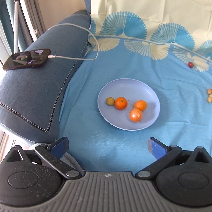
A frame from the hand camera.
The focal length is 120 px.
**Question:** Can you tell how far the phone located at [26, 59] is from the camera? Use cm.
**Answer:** Around 28.2cm.

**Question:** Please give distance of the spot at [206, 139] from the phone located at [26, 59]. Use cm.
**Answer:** Around 63.4cm.

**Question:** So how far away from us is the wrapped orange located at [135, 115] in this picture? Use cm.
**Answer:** Around 33.5cm.

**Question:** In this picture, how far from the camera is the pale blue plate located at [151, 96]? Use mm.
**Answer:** Around 393mm.

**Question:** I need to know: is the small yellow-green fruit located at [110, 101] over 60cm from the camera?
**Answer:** No.

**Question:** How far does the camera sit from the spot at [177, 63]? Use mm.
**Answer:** Around 518mm.

